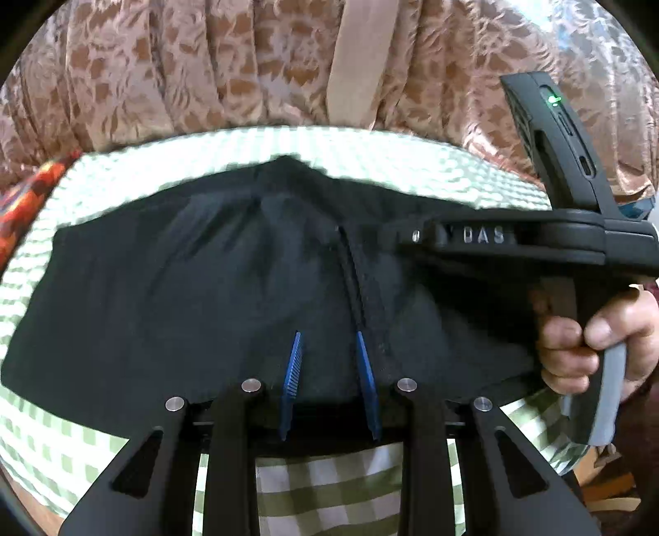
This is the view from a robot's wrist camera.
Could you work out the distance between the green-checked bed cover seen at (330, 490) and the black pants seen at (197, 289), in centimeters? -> 14.0 centimetres.
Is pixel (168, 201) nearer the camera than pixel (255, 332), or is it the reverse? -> Pixel (255, 332).
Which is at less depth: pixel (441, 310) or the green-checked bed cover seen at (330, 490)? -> The green-checked bed cover seen at (330, 490).
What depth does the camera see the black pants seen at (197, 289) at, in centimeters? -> 14.8 centimetres.
